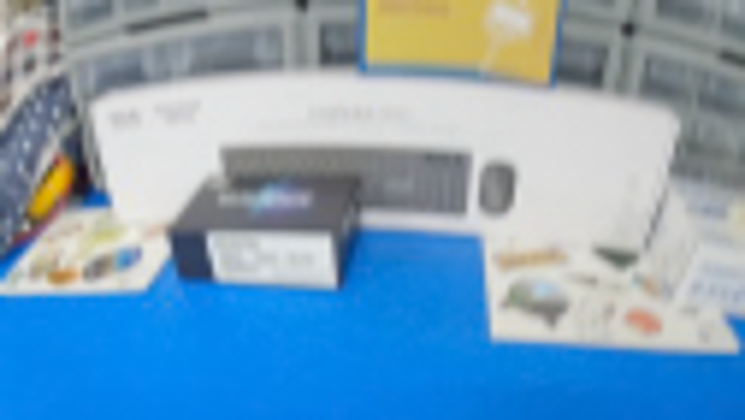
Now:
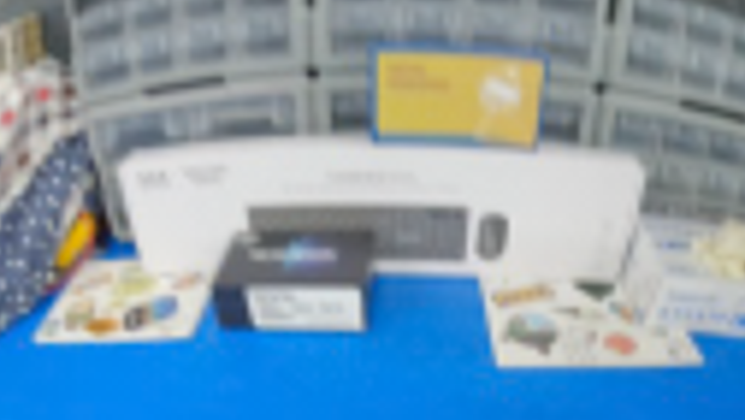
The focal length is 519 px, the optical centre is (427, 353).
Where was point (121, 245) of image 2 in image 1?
[98, 194]
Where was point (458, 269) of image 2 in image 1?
[456, 224]
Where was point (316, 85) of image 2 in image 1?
[305, 17]
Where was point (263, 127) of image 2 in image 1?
[246, 62]
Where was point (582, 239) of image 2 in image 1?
[603, 198]
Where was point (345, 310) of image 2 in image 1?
[316, 262]
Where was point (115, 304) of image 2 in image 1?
[80, 254]
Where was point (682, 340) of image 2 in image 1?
[716, 322]
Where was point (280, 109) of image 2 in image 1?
[266, 44]
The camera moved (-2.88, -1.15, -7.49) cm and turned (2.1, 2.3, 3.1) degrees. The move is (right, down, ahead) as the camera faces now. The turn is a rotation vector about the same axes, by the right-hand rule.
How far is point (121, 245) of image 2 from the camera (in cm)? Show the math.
In image 1: (98, 194)
Lens distortion: too large to triangulate
Estimated depth: about 59.3 cm
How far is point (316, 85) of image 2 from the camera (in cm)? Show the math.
In image 1: (305, 17)
Lens distortion: too large to triangulate
Estimated depth: about 46.4 cm
